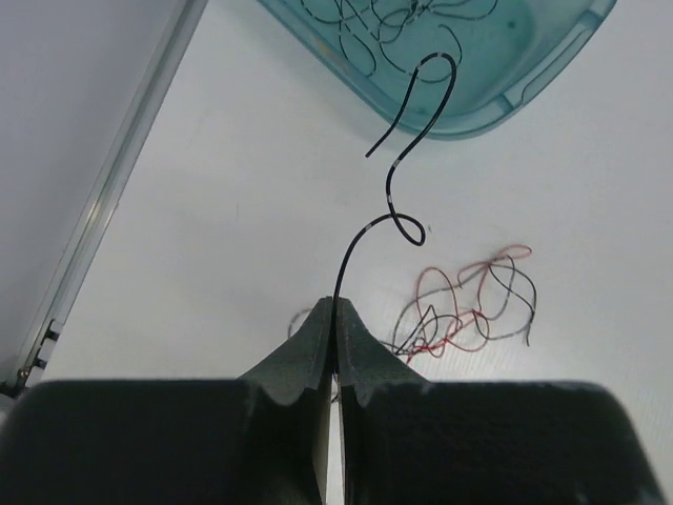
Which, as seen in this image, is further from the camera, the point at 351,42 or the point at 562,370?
the point at 351,42

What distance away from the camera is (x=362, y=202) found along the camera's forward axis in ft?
1.294

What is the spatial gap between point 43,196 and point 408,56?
0.383 metres

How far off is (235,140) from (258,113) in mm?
36

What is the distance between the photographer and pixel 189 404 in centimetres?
3.1

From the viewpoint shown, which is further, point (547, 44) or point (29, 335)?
point (29, 335)

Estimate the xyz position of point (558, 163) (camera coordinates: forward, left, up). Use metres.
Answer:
(0.382, -0.227, 0.093)

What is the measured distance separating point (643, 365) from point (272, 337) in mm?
347

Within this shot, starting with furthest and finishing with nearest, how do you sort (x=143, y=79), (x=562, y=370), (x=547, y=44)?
(x=143, y=79) → (x=562, y=370) → (x=547, y=44)

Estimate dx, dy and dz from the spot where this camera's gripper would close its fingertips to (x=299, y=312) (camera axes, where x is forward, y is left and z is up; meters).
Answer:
(0.242, 0.022, -0.033)

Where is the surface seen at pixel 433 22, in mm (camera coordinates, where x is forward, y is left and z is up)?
(398, -111, 237)

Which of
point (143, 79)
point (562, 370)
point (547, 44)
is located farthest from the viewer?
point (143, 79)

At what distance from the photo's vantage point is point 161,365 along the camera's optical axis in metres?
0.400

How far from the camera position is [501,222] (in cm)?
38.2

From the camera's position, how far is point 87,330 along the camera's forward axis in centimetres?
41.0

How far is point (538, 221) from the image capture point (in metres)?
0.380

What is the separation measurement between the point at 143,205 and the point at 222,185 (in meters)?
0.083

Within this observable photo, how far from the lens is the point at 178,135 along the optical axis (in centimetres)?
41.6

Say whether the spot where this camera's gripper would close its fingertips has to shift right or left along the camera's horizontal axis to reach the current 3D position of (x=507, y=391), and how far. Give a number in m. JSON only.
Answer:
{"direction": "right", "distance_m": 0.016}

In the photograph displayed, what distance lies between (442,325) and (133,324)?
30.0 centimetres

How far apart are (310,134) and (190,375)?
0.263 m

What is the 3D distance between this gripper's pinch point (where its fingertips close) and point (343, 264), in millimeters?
243

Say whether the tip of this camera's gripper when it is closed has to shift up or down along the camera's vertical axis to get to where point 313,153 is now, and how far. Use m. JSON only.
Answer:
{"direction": "up", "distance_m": 0.123}

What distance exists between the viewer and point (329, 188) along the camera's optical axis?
39.8cm

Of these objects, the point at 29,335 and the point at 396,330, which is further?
the point at 29,335

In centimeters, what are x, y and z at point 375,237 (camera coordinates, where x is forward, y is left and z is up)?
(39.1, -5.0, 2.3)

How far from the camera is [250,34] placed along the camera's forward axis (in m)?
0.420
